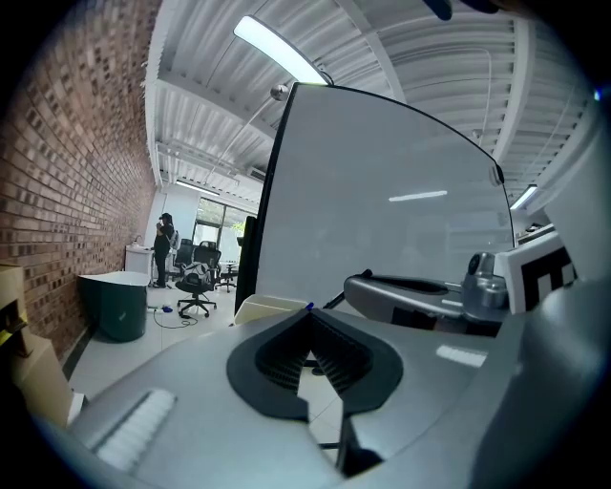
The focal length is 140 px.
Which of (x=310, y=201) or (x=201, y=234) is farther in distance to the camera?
(x=201, y=234)

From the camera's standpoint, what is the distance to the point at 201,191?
340.7 cm

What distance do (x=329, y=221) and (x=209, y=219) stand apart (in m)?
4.30

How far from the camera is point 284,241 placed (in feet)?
0.99

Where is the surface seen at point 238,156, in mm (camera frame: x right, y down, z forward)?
(-1464, -1842, 2634)

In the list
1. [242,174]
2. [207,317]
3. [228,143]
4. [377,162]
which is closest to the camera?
[377,162]

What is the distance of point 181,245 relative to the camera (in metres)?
3.16

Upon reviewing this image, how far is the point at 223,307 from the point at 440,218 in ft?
10.18

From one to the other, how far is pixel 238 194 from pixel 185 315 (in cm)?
340.7

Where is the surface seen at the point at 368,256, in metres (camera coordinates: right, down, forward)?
(0.136, 0.031, 0.306)

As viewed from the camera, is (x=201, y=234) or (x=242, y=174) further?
(x=201, y=234)

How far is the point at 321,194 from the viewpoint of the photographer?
32.1cm

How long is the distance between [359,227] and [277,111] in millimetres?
2336

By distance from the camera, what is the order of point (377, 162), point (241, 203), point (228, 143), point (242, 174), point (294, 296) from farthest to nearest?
point (241, 203)
point (242, 174)
point (228, 143)
point (377, 162)
point (294, 296)

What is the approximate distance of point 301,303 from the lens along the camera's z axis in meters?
0.27

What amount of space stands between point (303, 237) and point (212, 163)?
3.59 meters

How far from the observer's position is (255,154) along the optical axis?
2586mm

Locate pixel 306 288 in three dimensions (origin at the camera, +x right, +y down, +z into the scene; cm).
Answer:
(0.0, 9.7, 29.2)

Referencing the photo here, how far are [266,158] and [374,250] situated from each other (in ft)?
10.38

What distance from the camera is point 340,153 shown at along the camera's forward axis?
33.9 centimetres

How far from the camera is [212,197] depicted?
3570mm

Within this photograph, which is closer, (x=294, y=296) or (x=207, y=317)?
(x=294, y=296)

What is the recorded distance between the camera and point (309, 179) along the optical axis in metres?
0.33
